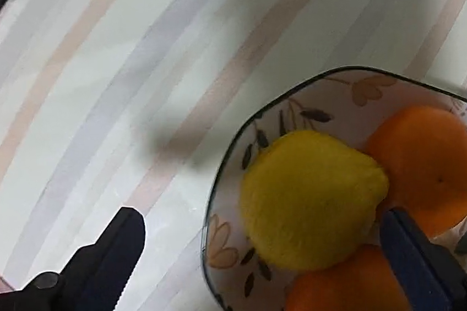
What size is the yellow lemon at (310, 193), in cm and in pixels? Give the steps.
True size ~ 5.4 cm
Edge pixels: (274, 264), (338, 140)
Apparent size = sqrt((338 - 274)**2 + (264 - 140)**2) = 140 px
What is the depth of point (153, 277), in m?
0.169
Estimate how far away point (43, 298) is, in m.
0.059
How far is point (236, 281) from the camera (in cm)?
15.3
